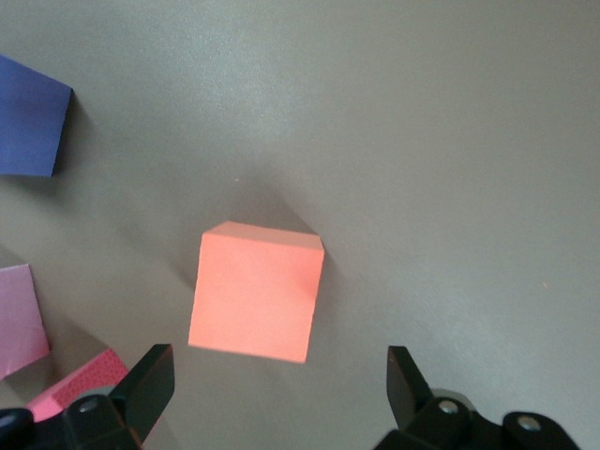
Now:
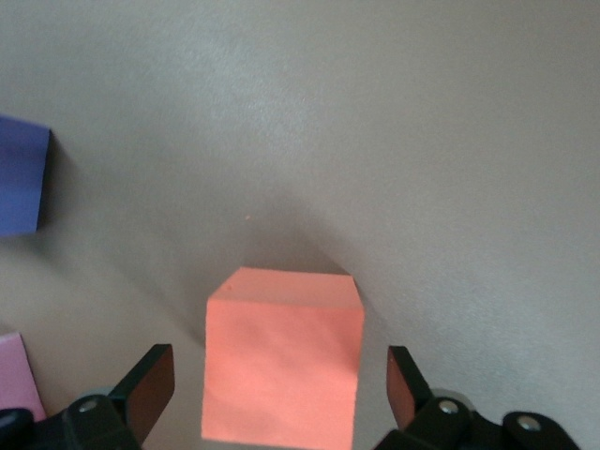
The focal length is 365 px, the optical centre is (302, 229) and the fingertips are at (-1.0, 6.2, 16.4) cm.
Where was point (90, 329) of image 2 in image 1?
[92, 265]
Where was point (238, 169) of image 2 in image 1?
[232, 138]
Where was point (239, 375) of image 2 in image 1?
[222, 297]
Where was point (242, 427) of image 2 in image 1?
[221, 338]
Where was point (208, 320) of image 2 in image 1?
[202, 251]
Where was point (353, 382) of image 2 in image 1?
[311, 307]
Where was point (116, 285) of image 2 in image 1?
[119, 229]
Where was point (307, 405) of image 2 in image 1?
[275, 323]
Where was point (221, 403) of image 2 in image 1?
[206, 317]
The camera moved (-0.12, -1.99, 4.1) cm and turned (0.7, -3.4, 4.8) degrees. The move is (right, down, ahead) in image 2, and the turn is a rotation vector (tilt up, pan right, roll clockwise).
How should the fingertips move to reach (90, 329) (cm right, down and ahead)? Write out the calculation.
Same point in image 1: (92, 265)
Lens distortion: small
With the camera's turn undone = (92, 265) rotated by (-0.7, 3.4, -4.8) degrees = (123, 284)
Shift in y = 284 − 329 = -45 px
Pixels from centre = 284 − 229 = 55 px
Depth = (focal length × move down − pixels from centre × move ahead) ÷ shift = (365 × (-1.99) − 55 × 4.1) ÷ (-45) = (-726.35 − 225.5) ÷ (-45) = -951.85 ÷ (-45) = 21.2 cm
Right of the camera ≈ -12.5 cm
Down from the camera ≈ 5.9 cm
From the fingertips = (right, down, depth) − fingertips = (-12.5, 5.9, 21.2) − (-1.0, 6.2, 16.4) = (-11.5, -0.3, 4.8) cm
Would closing now pinch that exact spot? no
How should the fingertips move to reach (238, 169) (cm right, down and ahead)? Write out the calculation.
Same point in image 1: (232, 138)
Lens distortion: small
With the camera's turn undone = (232, 138) rotated by (-0.7, 3.4, -4.8) degrees = (247, 149)
Shift in y = 149 − 169 = -20 px
Pixels from centre = 149 − 229 = -80 px
Depth = (focal length × move down − pixels from centre × move ahead) ÷ shift = (365 × (-1.99) − (-80) × 4.1) ÷ (-20) = (-726.35 − (-328)) ÷ (-20) = -398.35 ÷ (-20) = 19.9 cm
Right of the camera = (x − centre x) × depth ÷ focal length = (238 − 302) × 19.9 ÷ 365 = -3.5 cm
Down from the camera = (y − centre y) × depth ÷ focal length = (169 − 229) × 19.9 ÷ 365 = -3.3 cm
From the fingertips = (right, down, depth) − fingertips = (-3.5, -3.3, 19.9) − (-1.0, 6.2, 16.4) = (-2.5, -9.5, 3.5) cm
Would closing now pinch that exact spot? no
